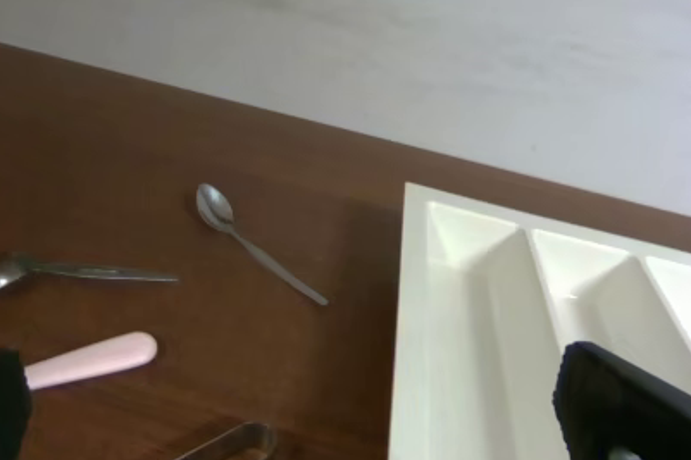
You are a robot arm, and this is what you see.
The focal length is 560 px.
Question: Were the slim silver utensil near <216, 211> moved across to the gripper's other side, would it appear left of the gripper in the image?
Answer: no

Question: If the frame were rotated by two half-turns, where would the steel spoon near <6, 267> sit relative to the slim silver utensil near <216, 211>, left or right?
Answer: left

